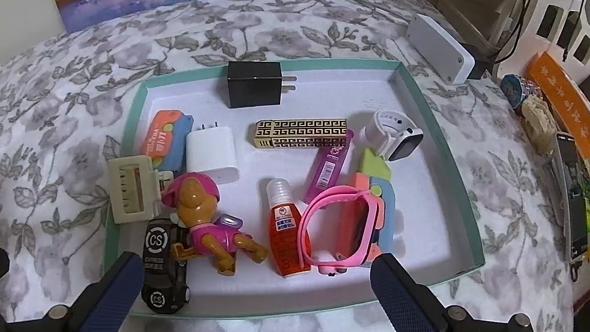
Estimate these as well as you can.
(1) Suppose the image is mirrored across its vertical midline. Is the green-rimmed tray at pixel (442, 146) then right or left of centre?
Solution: left
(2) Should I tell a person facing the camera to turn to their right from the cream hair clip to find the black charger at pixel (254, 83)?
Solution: no
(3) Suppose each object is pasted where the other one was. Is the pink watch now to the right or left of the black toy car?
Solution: left
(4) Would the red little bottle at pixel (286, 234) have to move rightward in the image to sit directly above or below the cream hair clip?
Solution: no
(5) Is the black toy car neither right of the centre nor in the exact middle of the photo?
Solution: yes
